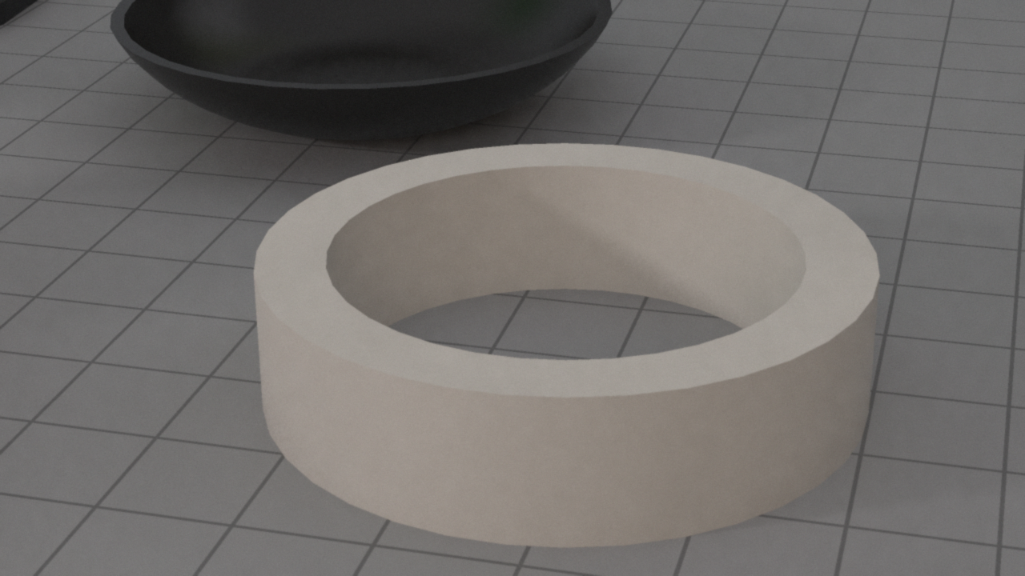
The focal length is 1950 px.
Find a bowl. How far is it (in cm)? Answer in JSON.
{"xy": [357, 58], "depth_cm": 46.5}
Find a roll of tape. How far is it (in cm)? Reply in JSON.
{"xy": [566, 418], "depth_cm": 26.7}
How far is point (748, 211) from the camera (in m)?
0.330
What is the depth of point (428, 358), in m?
0.276
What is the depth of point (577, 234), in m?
0.350
